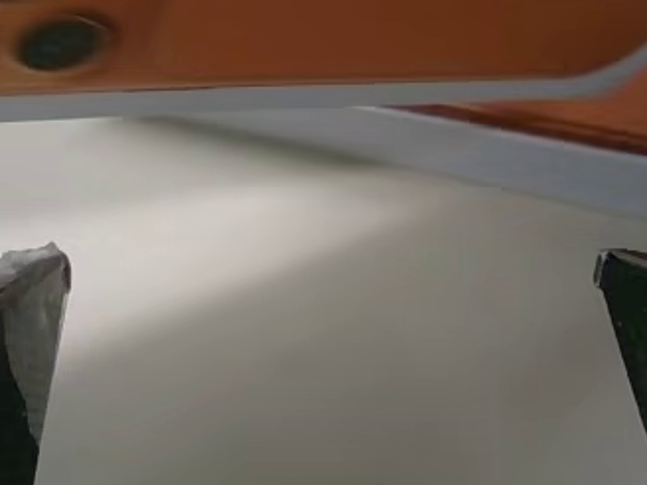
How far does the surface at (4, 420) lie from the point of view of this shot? ~0.077 m.
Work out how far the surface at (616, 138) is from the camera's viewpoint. ~0.207 m.
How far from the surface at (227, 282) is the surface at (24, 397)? ~0.101 m.
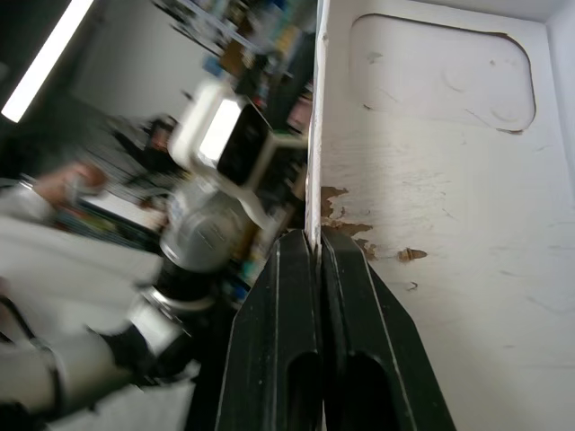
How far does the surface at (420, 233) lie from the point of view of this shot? ~0.127 m.
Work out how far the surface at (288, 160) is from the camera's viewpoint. ~0.176 m.
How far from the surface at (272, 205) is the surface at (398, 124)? ~0.079 m.
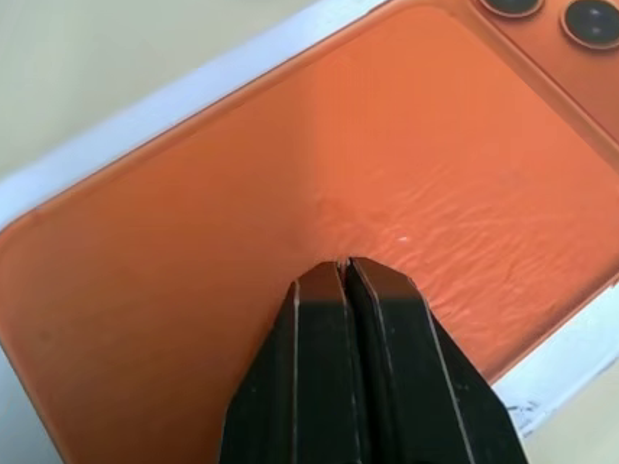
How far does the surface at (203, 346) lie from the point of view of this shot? ~0.094 m.
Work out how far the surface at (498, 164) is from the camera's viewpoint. ~0.111 m.
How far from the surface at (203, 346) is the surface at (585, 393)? ~0.064 m.
